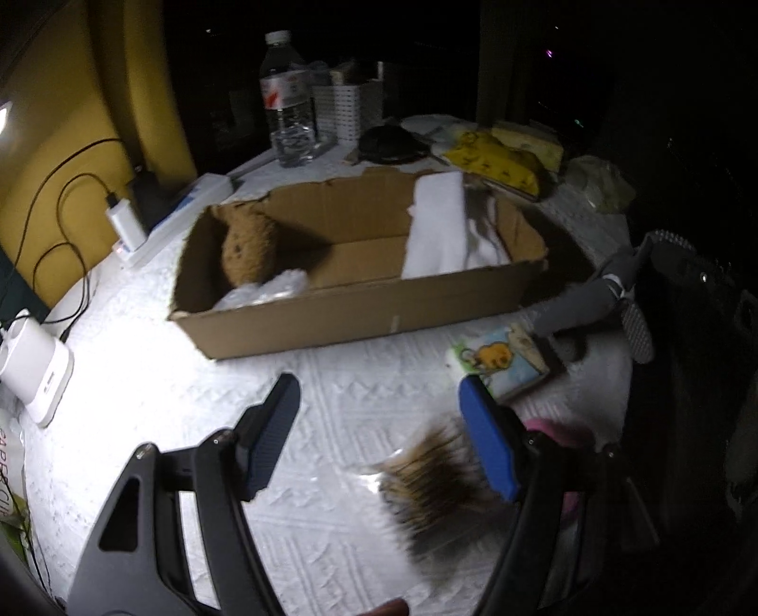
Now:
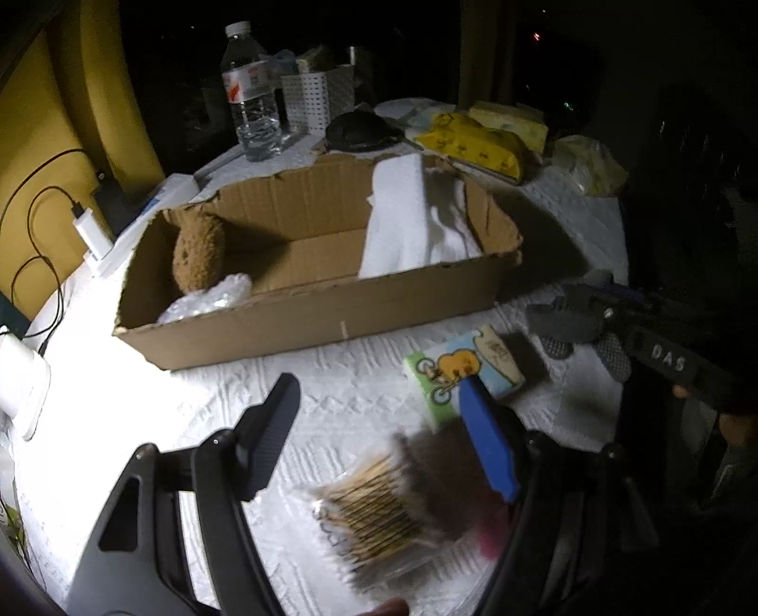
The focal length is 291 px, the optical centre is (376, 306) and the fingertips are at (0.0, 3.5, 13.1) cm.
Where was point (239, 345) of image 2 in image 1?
[290, 336]
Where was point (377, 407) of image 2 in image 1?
[422, 393]
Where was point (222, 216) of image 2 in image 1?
[272, 216]
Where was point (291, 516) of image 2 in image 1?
[346, 493]
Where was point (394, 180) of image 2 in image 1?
[435, 193]
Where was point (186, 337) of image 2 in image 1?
[241, 326]
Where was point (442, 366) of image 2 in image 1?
[482, 356]
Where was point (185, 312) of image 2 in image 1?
[244, 301]
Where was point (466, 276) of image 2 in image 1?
[498, 280]
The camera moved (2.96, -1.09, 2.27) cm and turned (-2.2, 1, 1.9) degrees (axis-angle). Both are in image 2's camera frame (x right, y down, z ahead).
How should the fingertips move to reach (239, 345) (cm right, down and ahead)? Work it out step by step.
Same point in image 1: (290, 336)
Lens distortion: too large to triangulate
Depth ≈ 16.7 cm
Right of the camera ≈ -8.6 cm
Down from the camera ≈ 2.5 cm
From the fingertips = (right, down, depth) - fingertips = (-8.6, 2.5, 16.7) - (0.0, 3.5, 13.1) = (-8.6, -1.0, 3.6) cm
Is that point where the fingertips would close? no
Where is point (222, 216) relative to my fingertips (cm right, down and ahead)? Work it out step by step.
Same point in image 1: (272, 216)
Lens distortion: too large to triangulate
Depth ≈ 21.6 cm
Right of the camera ≈ -13.2 cm
Down from the camera ≈ -7.7 cm
From the fingertips = (right, down, depth) - fingertips = (-13.2, -7.7, 21.6) - (0.0, 3.5, 13.1) = (-13.2, -11.2, 8.5) cm
Is that point where the fingertips would close? no
